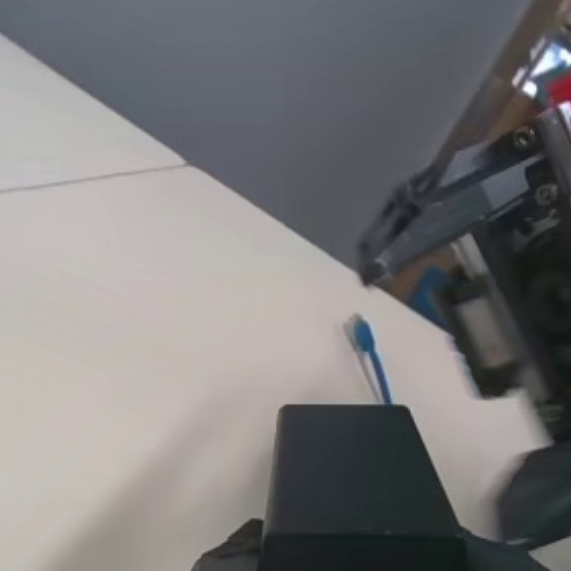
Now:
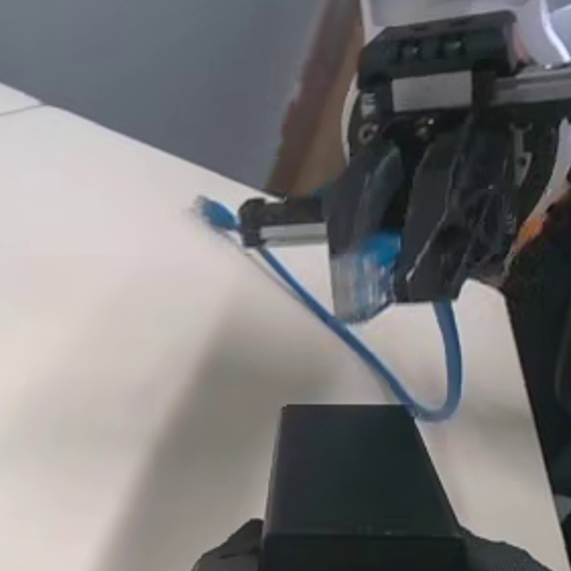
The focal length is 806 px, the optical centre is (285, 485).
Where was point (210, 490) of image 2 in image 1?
out of view
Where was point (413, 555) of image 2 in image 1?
on the gripper
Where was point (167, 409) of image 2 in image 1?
[257, 509]
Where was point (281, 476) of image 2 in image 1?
on the gripper
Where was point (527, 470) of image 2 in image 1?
out of view
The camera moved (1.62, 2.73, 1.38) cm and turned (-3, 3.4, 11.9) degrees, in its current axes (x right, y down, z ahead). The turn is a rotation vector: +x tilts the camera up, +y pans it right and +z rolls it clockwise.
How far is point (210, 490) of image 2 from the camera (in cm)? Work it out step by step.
Same point in image 1: out of view, so can't triangulate
Depth ≈ 28.3 cm
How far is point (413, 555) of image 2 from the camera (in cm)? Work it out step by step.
Same point in image 1: it moves with the camera, so can't triangulate
Depth ≈ 7.5 cm
